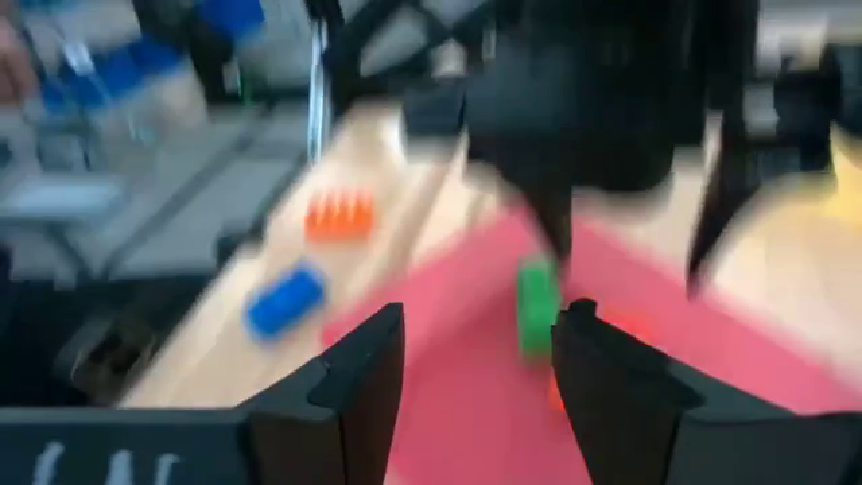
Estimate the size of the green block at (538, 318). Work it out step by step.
True span ~ 6.5 cm
Opposite edges: (538, 259), (538, 356)
Span in pixels = 356 - 259 = 97 px
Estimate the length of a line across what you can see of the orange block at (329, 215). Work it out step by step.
True span ~ 6.8 cm
Opposite edges: (306, 215), (373, 215)
Span in pixels = 373 - 306 = 67 px
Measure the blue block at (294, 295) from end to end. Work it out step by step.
True span ~ 6.8 cm
Opposite edges: (252, 330), (320, 275)
Span in pixels = sqrt((320 - 252)**2 + (330 - 275)**2) = 87 px
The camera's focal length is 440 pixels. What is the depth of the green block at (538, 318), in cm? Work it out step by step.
Depth = focal length * true span / span in pixels = 440 * 6.5 / 97 = 29.5 cm
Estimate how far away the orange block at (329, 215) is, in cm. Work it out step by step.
Depth = focal length * true span / span in pixels = 440 * 6.8 / 67 = 44.7 cm
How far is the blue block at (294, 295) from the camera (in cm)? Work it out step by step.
Depth = focal length * true span / span in pixels = 440 * 6.8 / 87 = 34.4 cm
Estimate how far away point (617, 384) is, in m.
0.073
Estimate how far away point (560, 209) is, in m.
0.205
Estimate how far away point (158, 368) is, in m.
0.357
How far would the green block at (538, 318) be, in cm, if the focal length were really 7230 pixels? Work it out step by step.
Depth = focal length * true span / span in pixels = 7230 * 6.5 / 97 = 484.5 cm
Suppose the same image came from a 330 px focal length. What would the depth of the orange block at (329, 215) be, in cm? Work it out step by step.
Depth = focal length * true span / span in pixels = 330 * 6.8 / 67 = 33.5 cm
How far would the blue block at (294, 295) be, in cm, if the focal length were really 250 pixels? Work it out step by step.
Depth = focal length * true span / span in pixels = 250 * 6.8 / 87 = 19.5 cm
